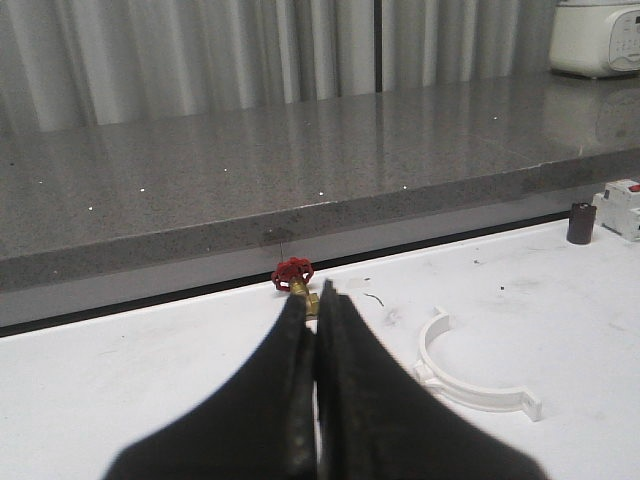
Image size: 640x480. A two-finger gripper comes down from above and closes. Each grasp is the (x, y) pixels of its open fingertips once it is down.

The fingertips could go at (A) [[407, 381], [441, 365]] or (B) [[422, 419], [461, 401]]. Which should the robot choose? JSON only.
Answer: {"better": "A", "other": "finger_hits_object"}

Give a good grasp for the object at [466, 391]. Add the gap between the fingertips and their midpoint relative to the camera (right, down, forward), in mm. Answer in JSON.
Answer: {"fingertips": [[404, 394], [467, 375]], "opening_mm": 65, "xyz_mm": [105, 151, 446]}

